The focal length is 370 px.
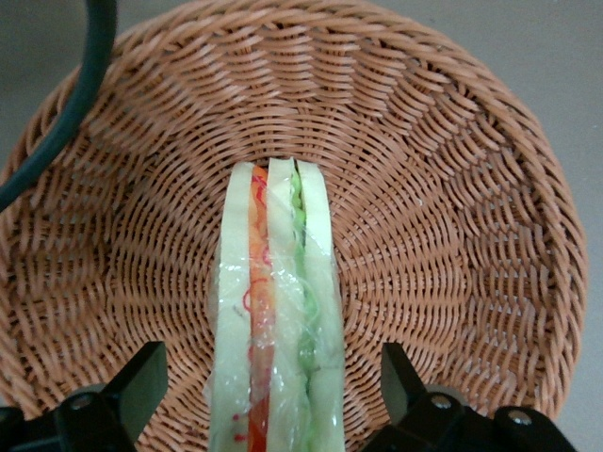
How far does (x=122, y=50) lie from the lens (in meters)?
0.162

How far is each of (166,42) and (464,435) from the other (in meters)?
0.186

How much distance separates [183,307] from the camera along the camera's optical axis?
0.711 feet

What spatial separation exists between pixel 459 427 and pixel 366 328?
0.121m

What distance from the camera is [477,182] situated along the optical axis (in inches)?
7.64

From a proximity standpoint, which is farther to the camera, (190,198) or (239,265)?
(190,198)

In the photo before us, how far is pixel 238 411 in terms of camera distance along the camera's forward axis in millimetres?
120

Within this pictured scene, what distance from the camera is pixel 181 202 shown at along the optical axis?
8.31 inches

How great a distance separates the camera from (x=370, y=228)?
21.0 centimetres

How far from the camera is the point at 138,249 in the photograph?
21.3 centimetres

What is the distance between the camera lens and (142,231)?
0.700 feet

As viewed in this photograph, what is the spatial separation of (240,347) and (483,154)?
14.9 cm

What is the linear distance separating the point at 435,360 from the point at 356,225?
9.7cm

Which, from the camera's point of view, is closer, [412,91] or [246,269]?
[246,269]

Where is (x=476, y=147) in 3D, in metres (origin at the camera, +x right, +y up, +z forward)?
(0.087, 0.042, 0.184)

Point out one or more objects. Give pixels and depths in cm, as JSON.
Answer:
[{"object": "sandwich", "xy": [272, 320], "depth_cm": 13.7}]

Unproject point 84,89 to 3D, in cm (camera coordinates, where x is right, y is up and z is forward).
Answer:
(-9.8, 6.3, 16.2)
